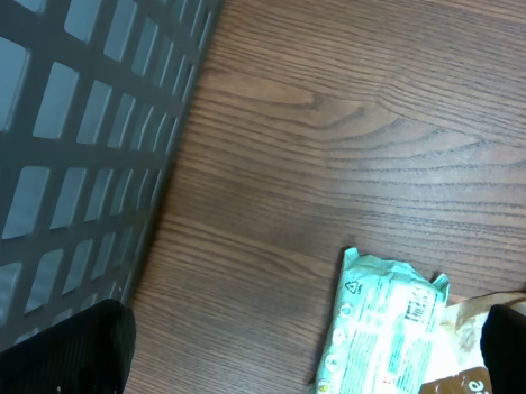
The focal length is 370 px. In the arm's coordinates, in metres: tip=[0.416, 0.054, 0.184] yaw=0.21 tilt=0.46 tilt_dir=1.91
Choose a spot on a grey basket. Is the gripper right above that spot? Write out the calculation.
Grey basket: pixel (72, 63)
Where the gripper would land: (316, 236)
Error right in the picture ≈ -0.085 m
Error up in the picture ≈ 0.080 m
Picture right, in the arm's axes = (cos(yaw), sin(yaw)) = (cos(0.21), sin(0.21)) = (0.978, 0.208)
Picture up, in the arm's axes = (-sin(yaw), cos(yaw)) = (-0.208, 0.978)
Move = error right × picture right + error up × picture up = -0.085 × (0.978, 0.208) + 0.080 × (-0.208, 0.978) = (-0.100, 0.061) m
Target = tip + move = (0.416, 0.054) + (-0.100, 0.061) = (0.316, 0.115) m
Length of the move = √((-0.100)² + 0.061²) = 0.117 m
Lined up (within 0.02 m)? 0.117 ≥ 0.02, so no
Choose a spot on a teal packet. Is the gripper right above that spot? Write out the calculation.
Teal packet: pixel (389, 304)
Where the gripper would land: (316, 236)
Error right in the picture ≈ 0.052 m
Error up in the picture ≈ -0.045 m
Picture right, in the arm's axes = (cos(yaw), sin(yaw)) = (cos(0.21), sin(0.21)) = (0.978, 0.208)
Picture up, in the arm's axes = (-sin(yaw), cos(yaw)) = (-0.208, 0.978)
Move = error right × picture right + error up × picture up = 0.052 × (0.978, 0.208) + (-0.045) × (-0.208, 0.978) = (0.060, -0.033) m
Target = tip + move = (0.416, 0.054) + (0.060, -0.033) = (0.476, 0.021) m
Length of the move = √(0.060² + (-0.033)²) = 0.068 m
Lined up (within 0.02 m)? 0.068 ≥ 0.02, so no
